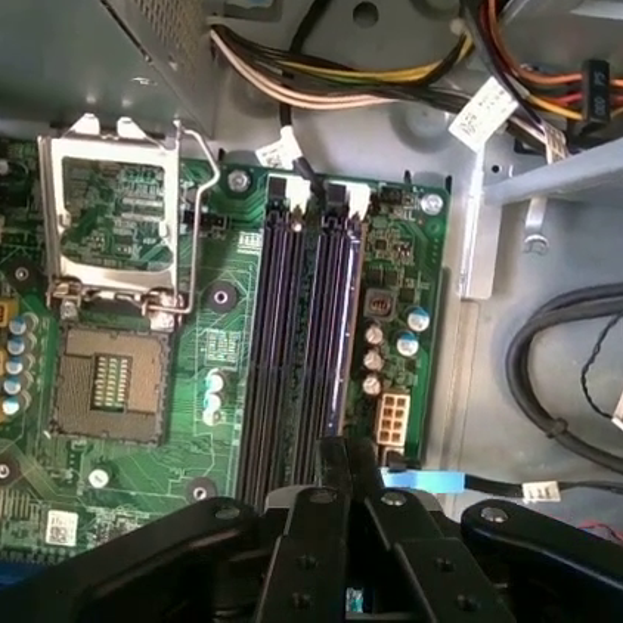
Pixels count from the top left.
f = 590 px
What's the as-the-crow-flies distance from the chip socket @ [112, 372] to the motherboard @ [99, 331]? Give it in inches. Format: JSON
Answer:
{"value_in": 0.6}
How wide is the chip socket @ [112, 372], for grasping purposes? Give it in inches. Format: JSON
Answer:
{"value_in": 1.5}
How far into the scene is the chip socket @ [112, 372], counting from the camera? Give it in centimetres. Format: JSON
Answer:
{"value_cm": 21.7}
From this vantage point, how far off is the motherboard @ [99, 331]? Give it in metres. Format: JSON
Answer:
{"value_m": 0.214}
